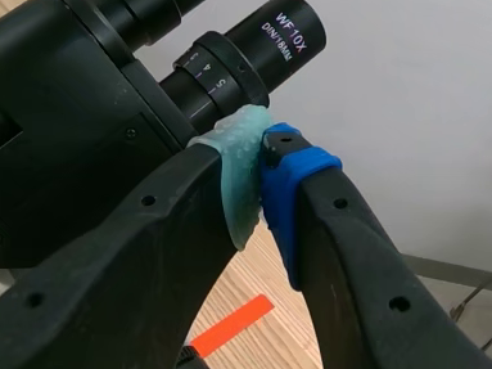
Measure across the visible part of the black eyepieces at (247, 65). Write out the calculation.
Actual size ≈ 2.9 cm
Edges: (228, 31), (267, 101)
Apparent size = √((267 - 228)² + (101 - 31)²) = 80 px
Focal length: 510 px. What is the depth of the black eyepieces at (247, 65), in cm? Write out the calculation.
Depth = focal length · actual size / apparent size = 510 · 2.9 / 80 = 18.5 cm
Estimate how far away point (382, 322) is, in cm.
6.2
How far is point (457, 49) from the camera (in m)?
1.095
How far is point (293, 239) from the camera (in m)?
0.103
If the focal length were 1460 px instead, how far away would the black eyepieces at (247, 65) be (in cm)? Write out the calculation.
Depth = focal length · actual size / apparent size = 1460 · 2.9 / 80 = 52.9 cm
